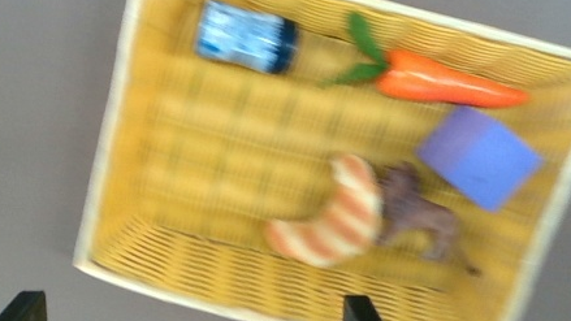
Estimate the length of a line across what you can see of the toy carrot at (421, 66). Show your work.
Actual size: about 15.2 cm
Edges: (364, 52), (526, 93)
Size in the image = sqrt((526 - 364)^2 + (93 - 52)^2) = 167 px
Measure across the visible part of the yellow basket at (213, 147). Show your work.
Actual size: about 39.0 cm
Edges: (106, 109), (558, 221)
Size in the image = sqrt((558 - 106)^2 + (221 - 109)^2) = 466 px
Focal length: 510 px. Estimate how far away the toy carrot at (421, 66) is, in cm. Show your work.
Distance = focal length * actual size / size in the image = 510 * 15.2 / 167 = 46.4 cm
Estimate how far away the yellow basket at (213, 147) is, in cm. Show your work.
Distance = focal length * actual size / size in the image = 510 * 39.0 / 466 = 42.7 cm
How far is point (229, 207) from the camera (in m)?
0.485
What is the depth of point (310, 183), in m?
0.480
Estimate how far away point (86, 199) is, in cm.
48.4
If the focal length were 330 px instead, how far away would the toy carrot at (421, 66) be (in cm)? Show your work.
Distance = focal length * actual size / size in the image = 330 * 15.2 / 167 = 30.0 cm
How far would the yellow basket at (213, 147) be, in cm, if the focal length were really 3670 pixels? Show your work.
Distance = focal length * actual size / size in the image = 3670 * 39.0 / 466 = 307.1 cm
